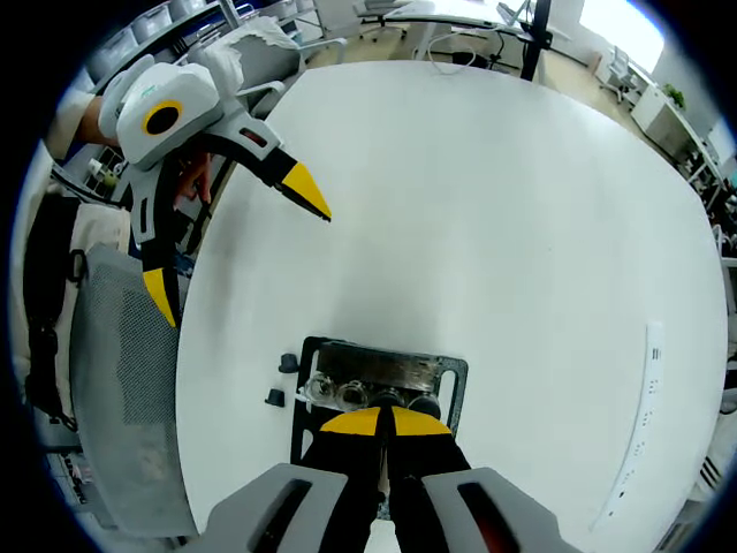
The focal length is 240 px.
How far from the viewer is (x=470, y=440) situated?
0.561ft

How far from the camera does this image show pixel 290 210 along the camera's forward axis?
244 mm

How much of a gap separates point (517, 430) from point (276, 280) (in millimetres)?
268

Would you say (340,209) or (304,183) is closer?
(304,183)

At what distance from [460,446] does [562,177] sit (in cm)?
32.3

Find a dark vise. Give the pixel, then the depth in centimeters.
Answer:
(451, 370), 18.3 centimeters

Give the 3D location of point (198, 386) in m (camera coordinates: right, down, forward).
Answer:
(-0.210, 0.110, 0.210)

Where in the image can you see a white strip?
(650, 358)

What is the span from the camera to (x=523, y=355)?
0.599 ft

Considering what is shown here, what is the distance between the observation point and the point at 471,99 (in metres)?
0.265

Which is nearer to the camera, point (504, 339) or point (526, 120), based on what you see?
point (504, 339)

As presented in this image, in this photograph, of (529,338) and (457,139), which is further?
(457,139)

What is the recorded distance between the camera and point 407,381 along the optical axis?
0.466 ft

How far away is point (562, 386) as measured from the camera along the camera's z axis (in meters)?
0.169

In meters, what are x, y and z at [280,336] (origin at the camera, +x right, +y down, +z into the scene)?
(-0.093, 0.042, 0.212)

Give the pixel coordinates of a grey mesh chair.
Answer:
[121, 392]

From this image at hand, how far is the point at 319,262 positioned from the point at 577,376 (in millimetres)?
277

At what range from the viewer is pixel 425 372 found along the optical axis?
0.474 feet

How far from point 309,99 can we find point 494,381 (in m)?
0.469

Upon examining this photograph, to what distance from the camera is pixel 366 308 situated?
0.209 meters
